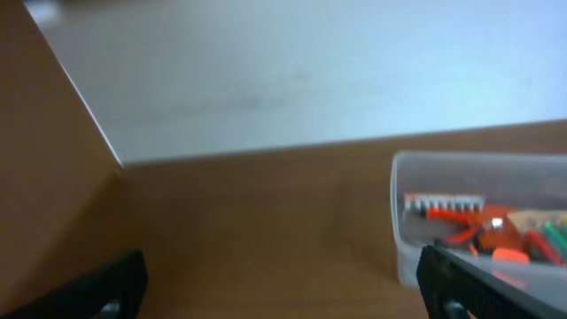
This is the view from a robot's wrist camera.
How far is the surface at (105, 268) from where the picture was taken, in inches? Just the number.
3.0
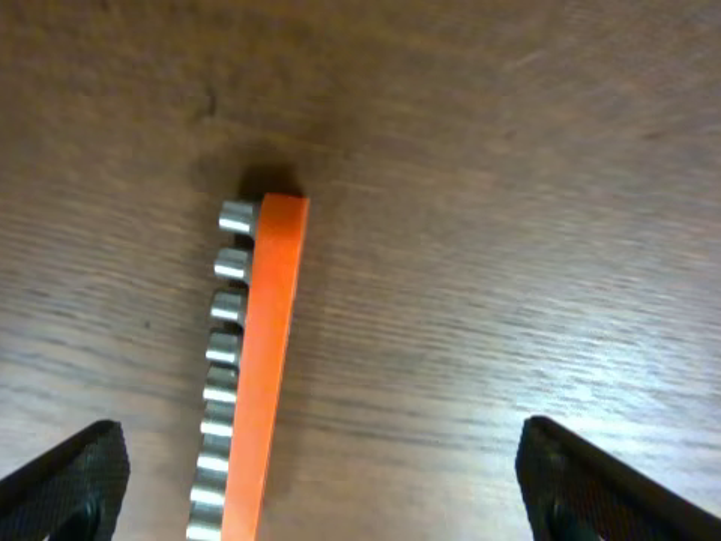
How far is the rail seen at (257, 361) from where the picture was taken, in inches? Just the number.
4.8
